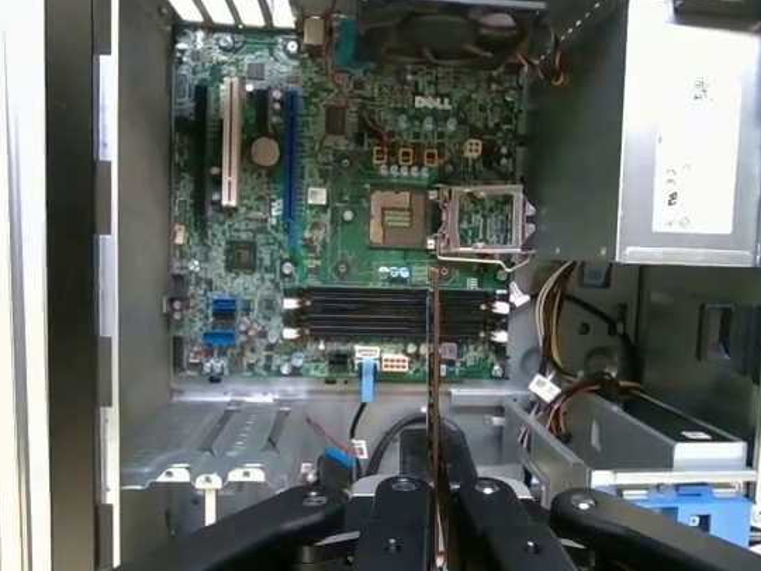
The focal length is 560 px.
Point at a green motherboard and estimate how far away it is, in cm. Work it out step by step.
Location: (310, 248)
Edges: (173, 202), (520, 215)
Size in the image = √((520 − 173)² + (215 − 202)²) = 347 px
Physical size ≈ 24.2 cm
Distance = focal length × physical size / size in the image = 560 × 24.2 / 347 = 39.1 cm
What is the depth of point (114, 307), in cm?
24.4
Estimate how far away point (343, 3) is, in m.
0.31
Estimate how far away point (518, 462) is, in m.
0.39
